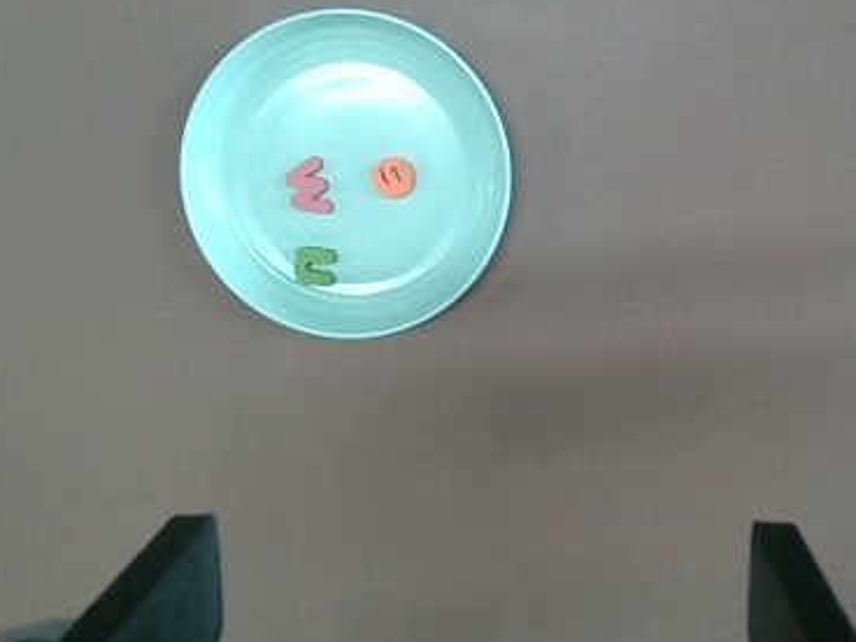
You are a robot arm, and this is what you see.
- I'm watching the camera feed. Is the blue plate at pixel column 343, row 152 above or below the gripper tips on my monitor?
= above
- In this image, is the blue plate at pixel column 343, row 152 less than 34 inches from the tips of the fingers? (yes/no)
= yes
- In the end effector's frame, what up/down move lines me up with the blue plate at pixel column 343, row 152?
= up: 2.0 inches
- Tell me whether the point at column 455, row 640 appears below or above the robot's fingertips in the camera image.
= below
